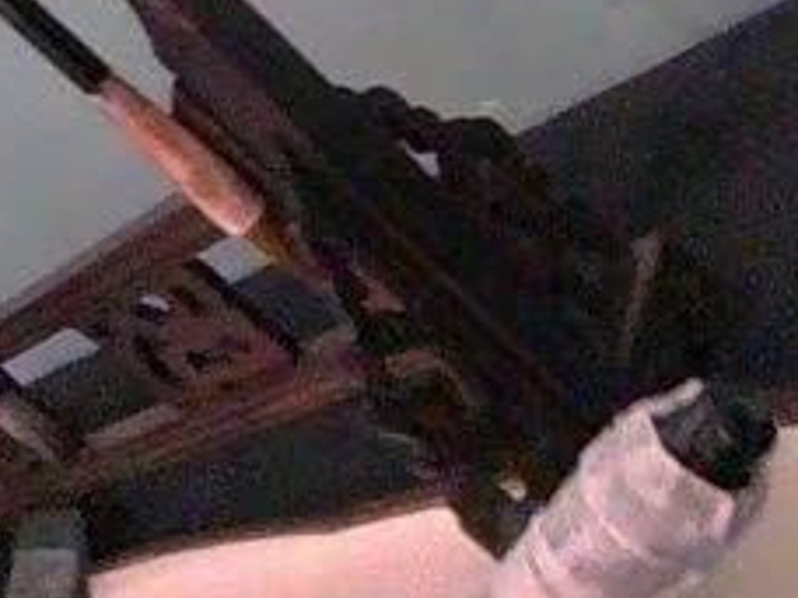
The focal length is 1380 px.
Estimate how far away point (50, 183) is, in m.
0.592
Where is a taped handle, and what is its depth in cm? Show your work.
Pixel: (162, 141)
Edge pixels: (107, 81), (253, 227)
Span in pixels = sqrt((253 - 107)^2 + (227 - 81)^2) = 206 px
True span ≈ 3.8 cm
Depth = focal length * true span / span in pixels = 1380 * 3.8 / 206 = 25.5 cm
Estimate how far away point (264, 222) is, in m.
0.255
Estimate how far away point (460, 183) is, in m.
0.271
